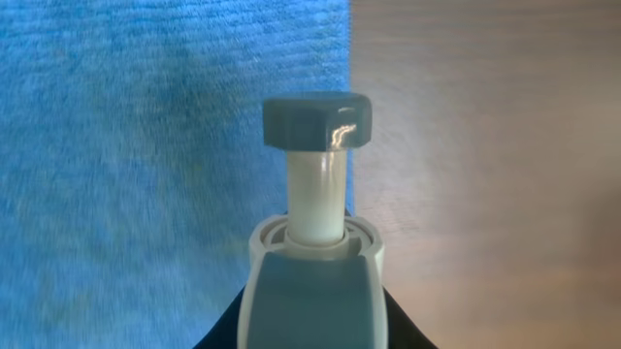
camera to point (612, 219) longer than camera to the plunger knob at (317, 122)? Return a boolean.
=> True
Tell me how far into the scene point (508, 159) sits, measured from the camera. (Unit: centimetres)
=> 23.1 centimeters
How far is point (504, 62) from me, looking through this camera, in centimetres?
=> 21.8 centimeters
